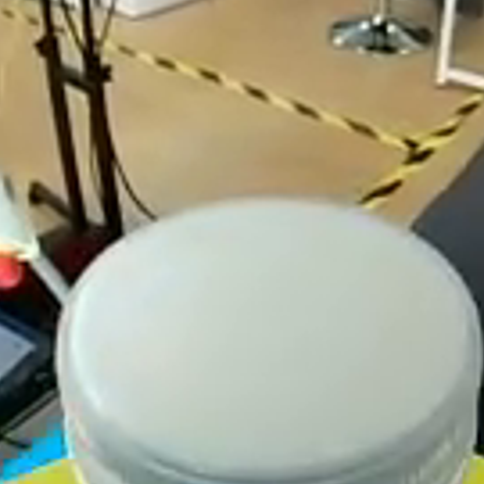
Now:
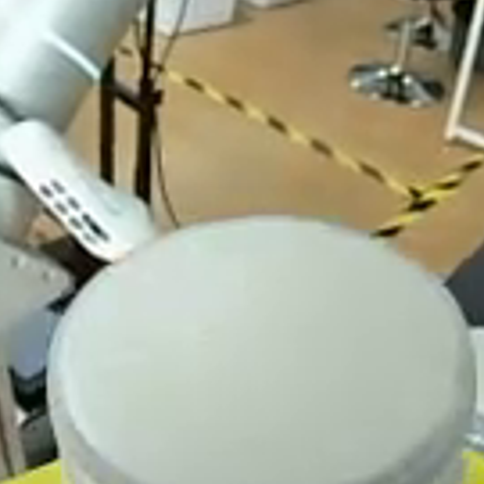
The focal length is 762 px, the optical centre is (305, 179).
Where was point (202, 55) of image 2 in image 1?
[173, 33]
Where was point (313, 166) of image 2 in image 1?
[300, 131]
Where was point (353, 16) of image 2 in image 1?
out of view
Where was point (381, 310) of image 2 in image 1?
moved
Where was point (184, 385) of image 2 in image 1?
moved
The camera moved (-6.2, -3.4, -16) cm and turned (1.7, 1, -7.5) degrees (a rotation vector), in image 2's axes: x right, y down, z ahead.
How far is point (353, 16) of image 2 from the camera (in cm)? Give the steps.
Match in image 1: out of view, so can't triangulate
Depth ≈ 324.4 cm
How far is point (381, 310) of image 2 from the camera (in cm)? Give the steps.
Match in image 1: it moved, so can't triangulate
Depth ≈ 8.4 cm
